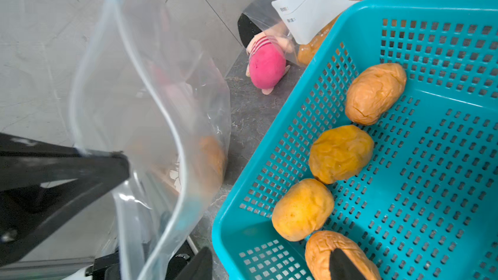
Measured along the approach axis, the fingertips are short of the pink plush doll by thirty-four centimetres.
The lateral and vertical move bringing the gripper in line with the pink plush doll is two centimetres to the left and four centimetres up.
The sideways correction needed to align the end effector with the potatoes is eight centimetres to the right.
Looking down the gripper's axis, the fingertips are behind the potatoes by sixteen centimetres.
